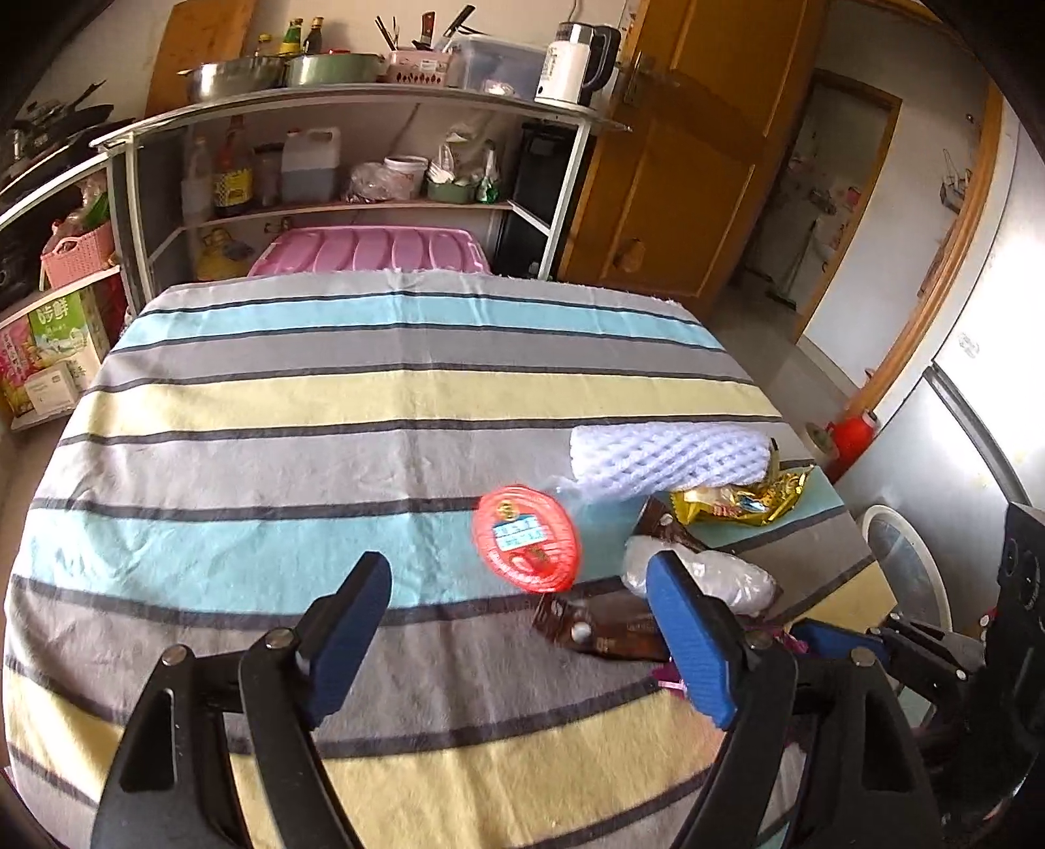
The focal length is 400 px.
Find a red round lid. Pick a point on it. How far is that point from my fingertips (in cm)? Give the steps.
Where the fingertips would meet: pixel (515, 553), depth ≈ 13.1 cm
Red round lid: pixel (524, 535), depth ≈ 14.8 cm
Ahead = object depth − fingertip depth = 14.8 − 13.1 = 1.7 cm
Right of the fingertips ≈ 0.3 cm
Down from the fingertips ≈ -0.3 cm
Total distance = √(ahead² + right² + down²) = √(1.7² + 0.3² + (-0.3)²) = 1.8 cm
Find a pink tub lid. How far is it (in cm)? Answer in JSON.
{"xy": [353, 245], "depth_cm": 80.8}
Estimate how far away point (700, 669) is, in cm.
7.3
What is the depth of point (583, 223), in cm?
102.3
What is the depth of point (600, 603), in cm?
16.6
